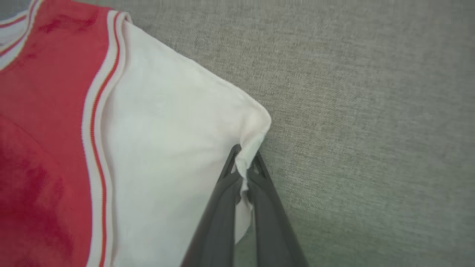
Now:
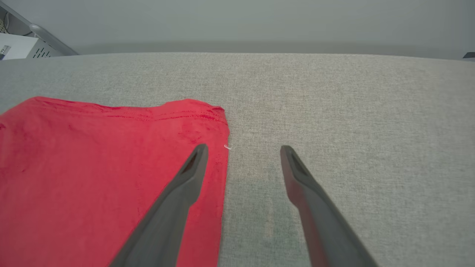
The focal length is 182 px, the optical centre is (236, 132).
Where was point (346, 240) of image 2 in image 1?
on the gripper
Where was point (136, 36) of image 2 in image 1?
out of view
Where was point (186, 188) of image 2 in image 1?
on the gripper
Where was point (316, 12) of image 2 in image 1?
out of view
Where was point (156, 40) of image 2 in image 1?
out of view
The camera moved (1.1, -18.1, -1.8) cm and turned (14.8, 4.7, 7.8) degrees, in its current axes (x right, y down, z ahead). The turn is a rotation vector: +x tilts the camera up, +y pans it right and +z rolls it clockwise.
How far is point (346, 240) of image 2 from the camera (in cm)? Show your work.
Same point in image 1: it moves with the camera, so can't triangulate
Depth ≈ 5.6 cm
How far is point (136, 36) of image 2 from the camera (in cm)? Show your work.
Same point in image 1: out of view, so can't triangulate
Depth ≈ 43.2 cm
